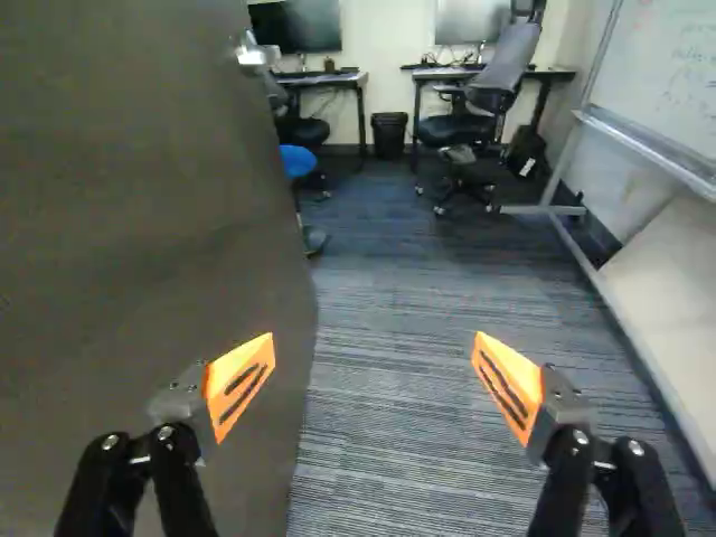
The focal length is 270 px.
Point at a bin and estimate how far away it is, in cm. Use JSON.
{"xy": [388, 134], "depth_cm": 269.4}
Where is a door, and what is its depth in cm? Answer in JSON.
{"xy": [134, 224], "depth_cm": 30.9}
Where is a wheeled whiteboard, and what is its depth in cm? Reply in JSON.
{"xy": [661, 112], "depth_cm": 91.7}
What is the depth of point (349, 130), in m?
2.941
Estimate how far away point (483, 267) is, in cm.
151.4
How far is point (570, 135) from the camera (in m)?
1.483
